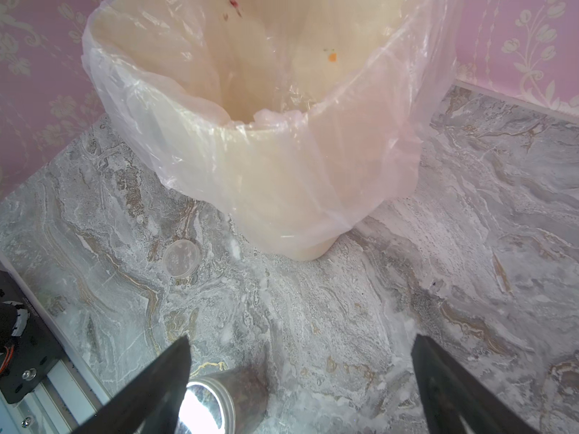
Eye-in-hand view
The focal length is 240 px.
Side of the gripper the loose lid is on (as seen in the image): left
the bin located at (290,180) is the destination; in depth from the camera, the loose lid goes closer
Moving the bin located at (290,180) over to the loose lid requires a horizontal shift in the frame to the left.
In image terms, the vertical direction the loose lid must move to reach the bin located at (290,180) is up.
